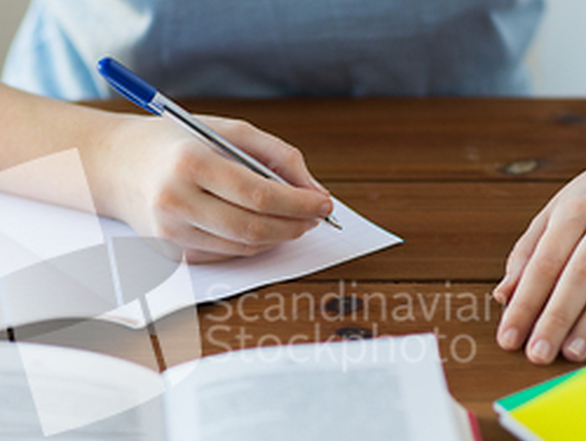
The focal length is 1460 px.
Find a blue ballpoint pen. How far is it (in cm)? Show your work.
Pixel: (181, 118)
Edge pixels: (97, 64), (338, 224)
Apparent size = √((338 − 97)² + (224 − 64)²) = 289 px
True size ≈ 12.2 cm
Distance from the camera = focal length × true size / apparent size = 1460 × 12.2 / 289 = 61.6 cm
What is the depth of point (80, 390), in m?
0.52
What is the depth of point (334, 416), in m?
0.50
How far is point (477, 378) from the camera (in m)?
0.57
